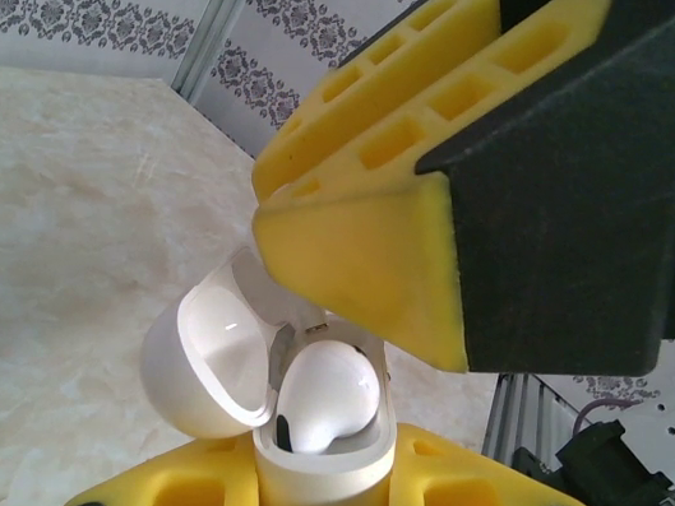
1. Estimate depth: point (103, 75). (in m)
0.716 metres
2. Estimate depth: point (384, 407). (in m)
0.077 metres
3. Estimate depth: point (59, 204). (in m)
0.459 metres
